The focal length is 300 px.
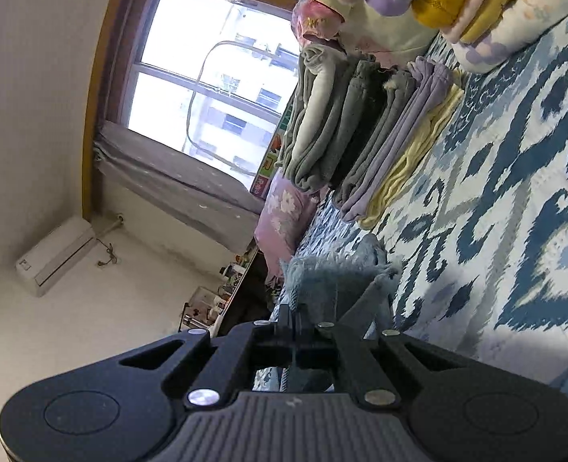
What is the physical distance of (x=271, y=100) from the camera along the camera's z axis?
5.758 feet

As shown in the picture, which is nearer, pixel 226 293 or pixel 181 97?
pixel 181 97

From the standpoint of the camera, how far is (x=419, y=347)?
7.4 centimetres

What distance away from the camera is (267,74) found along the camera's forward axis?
167.2 cm

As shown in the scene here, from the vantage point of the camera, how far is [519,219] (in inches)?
5.76

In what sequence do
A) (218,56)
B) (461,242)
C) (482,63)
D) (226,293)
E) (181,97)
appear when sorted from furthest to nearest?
(226,293), (181,97), (218,56), (482,63), (461,242)

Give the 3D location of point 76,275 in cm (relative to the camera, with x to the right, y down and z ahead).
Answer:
(-172.6, 35.0, 203.6)

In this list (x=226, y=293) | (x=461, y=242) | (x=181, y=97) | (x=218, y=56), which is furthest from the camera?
(x=226, y=293)

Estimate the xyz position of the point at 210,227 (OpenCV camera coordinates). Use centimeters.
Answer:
(-53.6, -2.6, 215.1)

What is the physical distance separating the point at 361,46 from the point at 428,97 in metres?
0.505

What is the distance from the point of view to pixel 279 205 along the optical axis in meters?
1.413

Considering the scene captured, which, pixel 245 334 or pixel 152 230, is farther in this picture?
pixel 152 230

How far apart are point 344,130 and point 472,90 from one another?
0.197 m

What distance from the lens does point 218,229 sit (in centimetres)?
214.4

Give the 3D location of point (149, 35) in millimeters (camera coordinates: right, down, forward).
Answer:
(-1009, -1464, 1729)

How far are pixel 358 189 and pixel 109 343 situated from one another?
2.087 metres

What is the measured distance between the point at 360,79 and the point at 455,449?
1.392ft

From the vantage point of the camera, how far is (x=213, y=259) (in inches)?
95.66

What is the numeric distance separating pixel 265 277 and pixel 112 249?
54.46 inches

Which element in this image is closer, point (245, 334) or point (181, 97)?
point (245, 334)

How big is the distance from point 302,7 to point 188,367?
0.825 meters

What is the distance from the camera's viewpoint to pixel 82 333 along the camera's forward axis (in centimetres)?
172.9

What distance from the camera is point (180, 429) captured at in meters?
0.044
